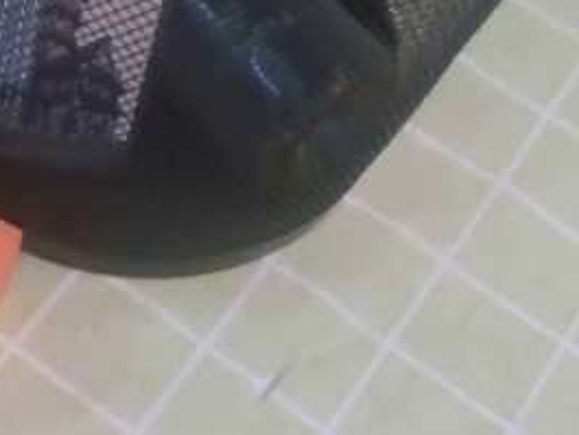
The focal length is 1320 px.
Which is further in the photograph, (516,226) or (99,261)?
(516,226)

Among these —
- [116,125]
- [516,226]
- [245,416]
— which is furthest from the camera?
[516,226]

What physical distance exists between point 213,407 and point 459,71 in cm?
17.7

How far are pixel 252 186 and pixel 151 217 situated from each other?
0.109ft

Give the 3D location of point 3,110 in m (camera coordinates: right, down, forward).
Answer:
(-0.083, -0.032, 0.383)

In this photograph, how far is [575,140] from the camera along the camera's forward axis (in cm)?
52.4

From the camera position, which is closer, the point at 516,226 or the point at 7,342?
the point at 7,342

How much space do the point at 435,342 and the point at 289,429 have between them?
6.4cm

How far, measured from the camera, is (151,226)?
1.384 feet

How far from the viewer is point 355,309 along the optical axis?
1.514 feet

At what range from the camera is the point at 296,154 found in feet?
1.335

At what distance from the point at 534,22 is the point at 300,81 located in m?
0.202

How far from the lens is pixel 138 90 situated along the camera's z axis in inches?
14.44

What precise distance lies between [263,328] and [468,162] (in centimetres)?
11.0

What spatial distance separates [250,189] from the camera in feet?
1.366

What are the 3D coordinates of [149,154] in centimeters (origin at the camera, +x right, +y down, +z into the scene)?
(-4.1, -1.9, 39.3)

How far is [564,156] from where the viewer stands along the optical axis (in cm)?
51.9

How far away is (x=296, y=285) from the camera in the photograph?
0.460 meters

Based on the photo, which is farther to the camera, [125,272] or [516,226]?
[516,226]

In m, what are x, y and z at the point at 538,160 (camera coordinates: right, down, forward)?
(0.091, -0.020, 0.515)

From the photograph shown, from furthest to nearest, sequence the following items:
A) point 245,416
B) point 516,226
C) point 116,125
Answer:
point 516,226 > point 245,416 > point 116,125

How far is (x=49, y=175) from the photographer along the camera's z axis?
0.407 meters

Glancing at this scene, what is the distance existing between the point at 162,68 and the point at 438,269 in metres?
0.158
